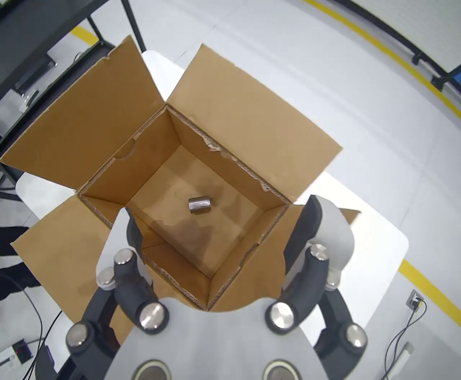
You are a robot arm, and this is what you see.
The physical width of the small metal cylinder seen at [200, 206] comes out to 6 cm.
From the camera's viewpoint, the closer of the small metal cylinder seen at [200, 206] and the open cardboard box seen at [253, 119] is the open cardboard box.
